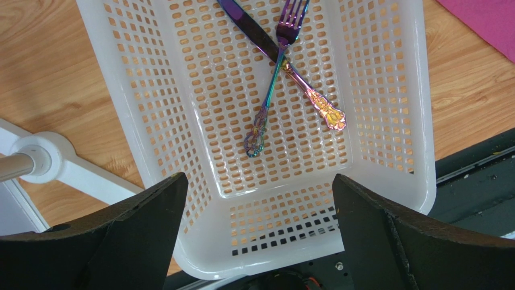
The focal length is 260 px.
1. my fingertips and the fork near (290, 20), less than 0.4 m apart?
yes
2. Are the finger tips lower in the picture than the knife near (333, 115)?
yes
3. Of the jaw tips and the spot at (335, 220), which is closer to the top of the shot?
the jaw tips
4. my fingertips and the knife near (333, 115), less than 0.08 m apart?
no
